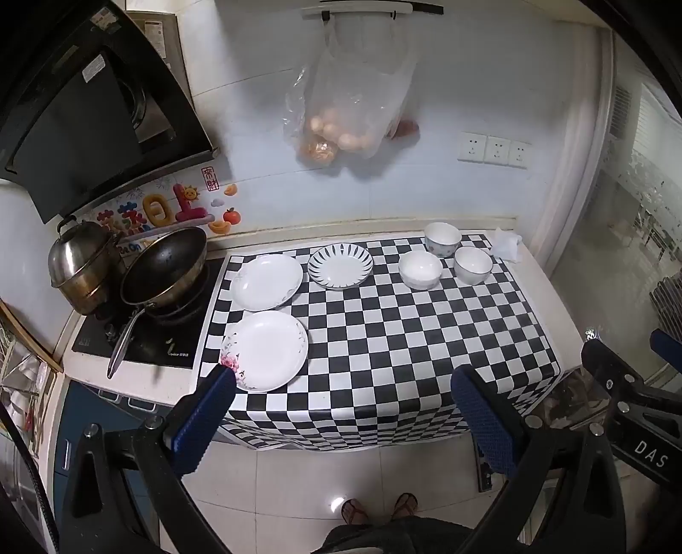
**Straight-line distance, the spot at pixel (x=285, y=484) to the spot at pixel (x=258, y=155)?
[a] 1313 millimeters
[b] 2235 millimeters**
[a]

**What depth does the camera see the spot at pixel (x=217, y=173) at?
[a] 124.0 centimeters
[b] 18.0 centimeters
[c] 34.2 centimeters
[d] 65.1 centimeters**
[d]

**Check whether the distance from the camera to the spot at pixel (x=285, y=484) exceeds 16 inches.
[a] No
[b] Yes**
[b]

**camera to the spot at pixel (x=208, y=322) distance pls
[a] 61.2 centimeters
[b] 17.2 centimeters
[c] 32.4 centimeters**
[a]

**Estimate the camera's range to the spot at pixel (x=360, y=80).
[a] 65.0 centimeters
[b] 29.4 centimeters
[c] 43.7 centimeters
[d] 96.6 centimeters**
[c]

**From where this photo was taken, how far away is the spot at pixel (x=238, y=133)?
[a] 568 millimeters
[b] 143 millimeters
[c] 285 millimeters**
[a]

